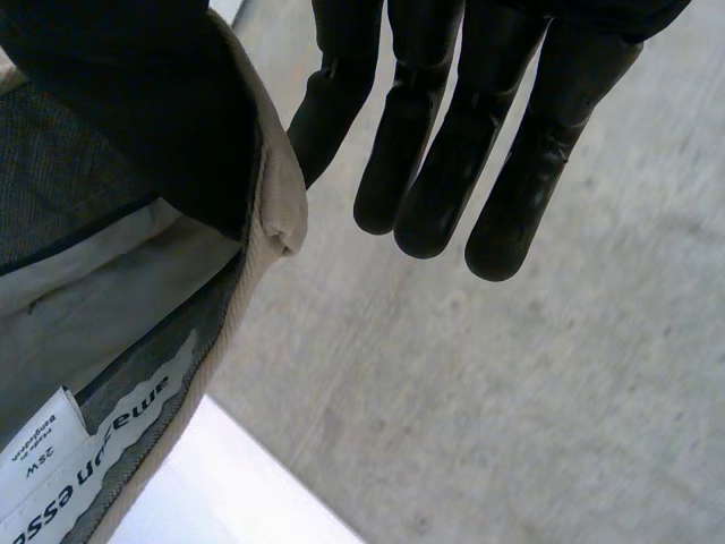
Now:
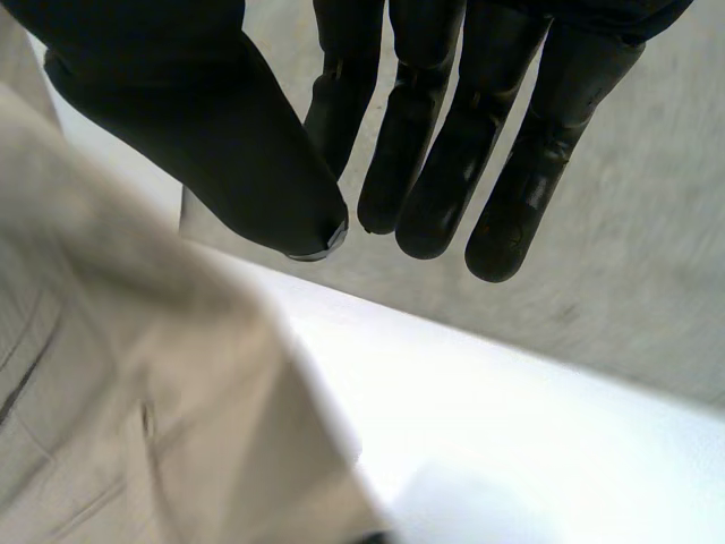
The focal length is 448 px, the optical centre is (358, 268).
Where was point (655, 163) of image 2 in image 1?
[528, 415]
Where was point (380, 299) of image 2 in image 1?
[254, 435]
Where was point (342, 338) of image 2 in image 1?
[174, 485]
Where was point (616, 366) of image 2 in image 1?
out of view
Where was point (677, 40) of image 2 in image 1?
[573, 311]
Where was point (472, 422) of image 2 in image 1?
out of view
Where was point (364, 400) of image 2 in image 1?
out of view
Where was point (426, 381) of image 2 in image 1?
out of view
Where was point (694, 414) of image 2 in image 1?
out of view
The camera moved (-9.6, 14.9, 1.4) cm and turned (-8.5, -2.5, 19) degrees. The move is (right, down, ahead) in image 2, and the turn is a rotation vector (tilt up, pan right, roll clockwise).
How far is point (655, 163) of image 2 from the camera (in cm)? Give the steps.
Same point in image 1: (528, 415)
Lens distortion: small
Without the rotation = (528, 415) rotated by (8.5, 2.5, -19) degrees = (573, 283)
Parallax in y = 283 - 163 = 120 px
Pixels from centre = 283 - 268 = 15 px
Depth = (focal length · move down - pixels from centre · move ahead) / parallax = (448 · 14.9 - 15 · 1.4) / 120 = (6675.2 - 21) / 120 = 6654.2 / 120 = 55.5 cm
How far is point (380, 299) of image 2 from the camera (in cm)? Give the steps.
Same point in image 1: (254, 435)
Lens distortion: small
Without the rotation = (254, 435) rotated by (8.5, 2.5, -19) degrees = (325, 383)
Parallax in y = 383 - 299 = 84 px
Pixels from centre = 383 - 268 = 115 px
Depth = (focal length · move down - pixels from centre · move ahead) / parallax = (448 · 14.9 - 115 · 1.4) / 84 = (6675.2 - 161) / 84 = 6514.2 / 84 = 77.5 cm
